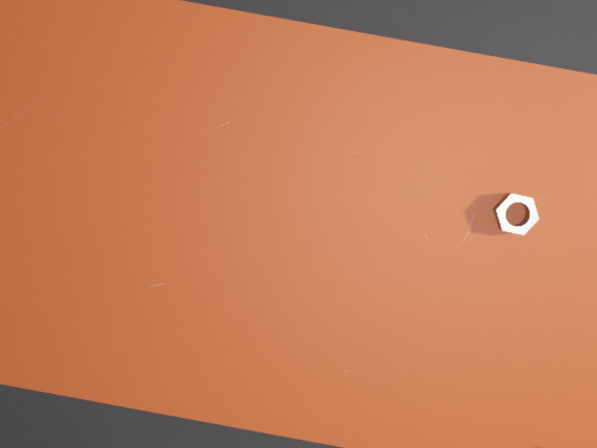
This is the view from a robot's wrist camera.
Q1. Give the depth of point [17, 254] relative to the camera.
A1. 352 millimetres

Q2. Tell me how far into the scene point [283, 188] sits, measured from the camera.
A2. 332 millimetres

Q3. please estimate depth for point [590, 304]
A3. 320 millimetres

Q4. Depth to the nut at [527, 220], please.
A4. 312 millimetres

Q5. Would point [437, 38] be more than 200 millimetres from the camera in this shot? Yes or no?
A5. yes

Q6. Let me know the depth of point [577, 35].
A6. 309 millimetres

Q7. i need the depth for point [374, 26]
A7. 320 millimetres

